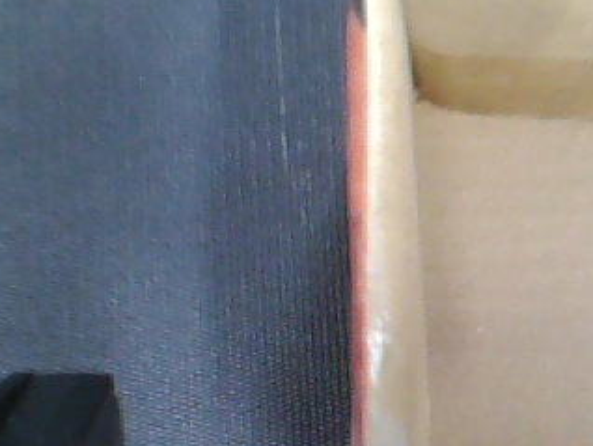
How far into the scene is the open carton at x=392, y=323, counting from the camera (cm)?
I'd say 13.4cm.
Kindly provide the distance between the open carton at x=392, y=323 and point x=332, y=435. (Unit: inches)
The distance is about 6.0in.
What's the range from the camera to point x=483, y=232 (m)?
Around 0.268m.
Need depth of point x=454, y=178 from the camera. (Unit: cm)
26.6cm from the camera.
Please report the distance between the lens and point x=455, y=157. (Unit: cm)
It's roughly 26.6cm from the lens.
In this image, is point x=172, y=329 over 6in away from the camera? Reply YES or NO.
YES
